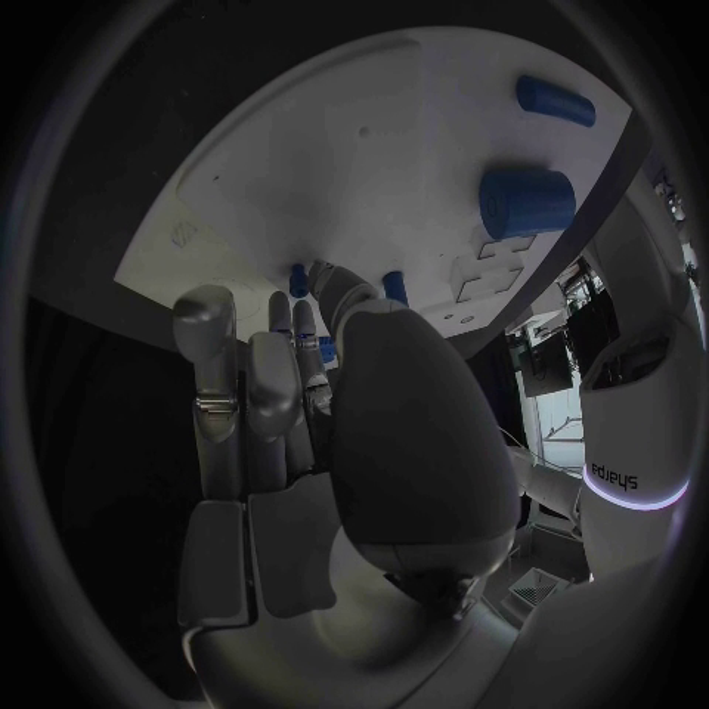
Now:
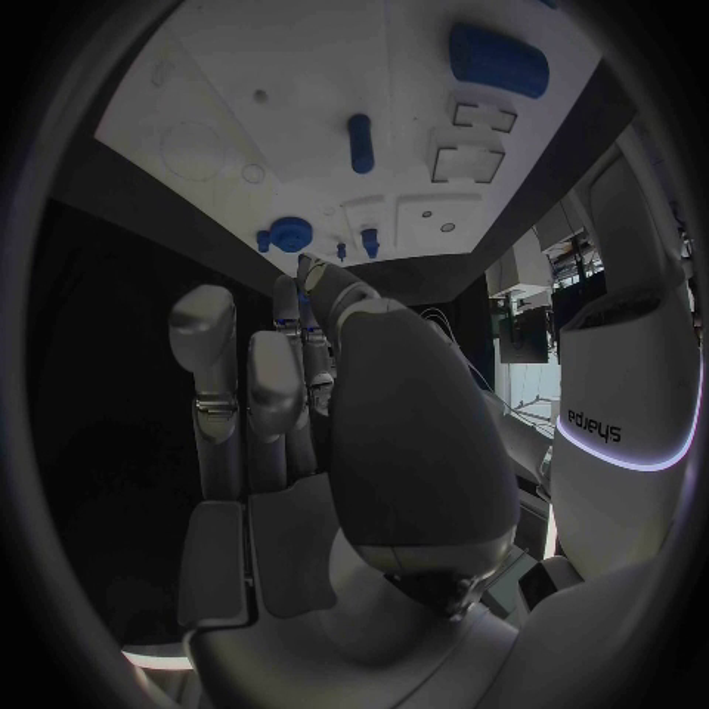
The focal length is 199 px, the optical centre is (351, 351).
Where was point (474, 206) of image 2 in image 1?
[492, 297]
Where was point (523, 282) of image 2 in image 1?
[538, 313]
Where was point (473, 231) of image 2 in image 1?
[491, 312]
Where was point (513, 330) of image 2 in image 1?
[533, 361]
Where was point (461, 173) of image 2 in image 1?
[482, 288]
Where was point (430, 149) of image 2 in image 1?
[454, 274]
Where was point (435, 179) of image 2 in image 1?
[459, 300]
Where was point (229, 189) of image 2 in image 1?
[263, 327]
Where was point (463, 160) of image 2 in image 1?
[485, 282]
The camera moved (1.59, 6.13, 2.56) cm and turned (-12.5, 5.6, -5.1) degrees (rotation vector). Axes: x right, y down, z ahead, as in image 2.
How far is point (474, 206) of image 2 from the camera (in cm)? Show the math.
Match in image 1: (492, 297)
Lens distortion: too large to triangulate
Estimated depth ≈ 20.9 cm
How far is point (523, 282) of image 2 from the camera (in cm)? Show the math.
Match in image 1: (538, 313)
Lens distortion: too large to triangulate
Estimated depth ≈ 114.2 cm
